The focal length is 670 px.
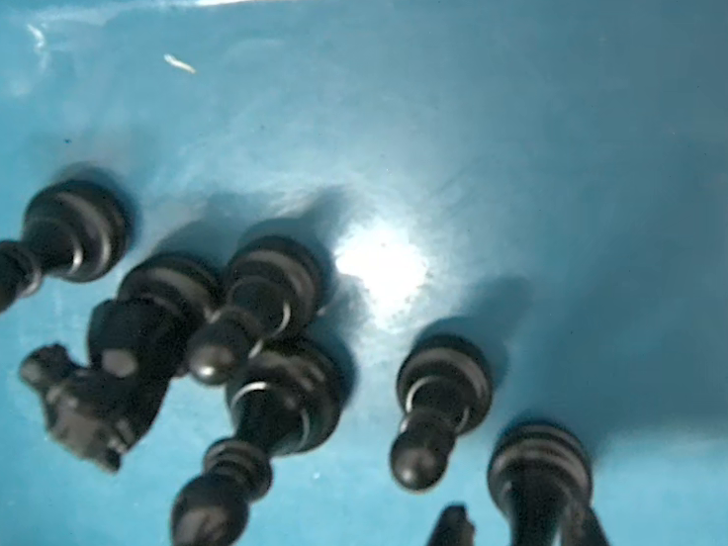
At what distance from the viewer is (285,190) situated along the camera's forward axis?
0.111 meters

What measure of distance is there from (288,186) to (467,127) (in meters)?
0.031

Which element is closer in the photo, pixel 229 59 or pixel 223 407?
pixel 229 59

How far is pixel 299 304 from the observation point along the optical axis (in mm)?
111

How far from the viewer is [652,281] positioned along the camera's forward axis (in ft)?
0.324

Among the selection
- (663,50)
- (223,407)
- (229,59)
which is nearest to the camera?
(663,50)

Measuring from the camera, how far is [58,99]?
4.54 inches

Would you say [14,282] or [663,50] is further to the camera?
[14,282]

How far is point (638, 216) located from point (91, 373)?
0.080 m

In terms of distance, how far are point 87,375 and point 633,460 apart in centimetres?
8.5

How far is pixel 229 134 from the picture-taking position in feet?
0.358

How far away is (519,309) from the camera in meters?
0.108

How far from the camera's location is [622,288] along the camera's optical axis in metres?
0.101

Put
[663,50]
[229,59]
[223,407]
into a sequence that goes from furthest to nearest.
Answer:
[223,407] → [229,59] → [663,50]

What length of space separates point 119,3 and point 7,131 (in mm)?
30

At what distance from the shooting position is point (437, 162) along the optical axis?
101 millimetres

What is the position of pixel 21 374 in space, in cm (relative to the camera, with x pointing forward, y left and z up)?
(10.4, 4.4, -1.1)

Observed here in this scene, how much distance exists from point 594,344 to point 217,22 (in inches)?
2.96

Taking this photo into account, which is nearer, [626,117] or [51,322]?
[626,117]

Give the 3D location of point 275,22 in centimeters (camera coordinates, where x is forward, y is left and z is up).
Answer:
(9.9, 1.3, 3.5)

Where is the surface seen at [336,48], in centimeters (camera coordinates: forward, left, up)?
(9.8, 0.4, 3.1)

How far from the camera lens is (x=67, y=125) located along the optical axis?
117 millimetres

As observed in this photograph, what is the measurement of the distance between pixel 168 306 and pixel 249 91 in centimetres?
3.4
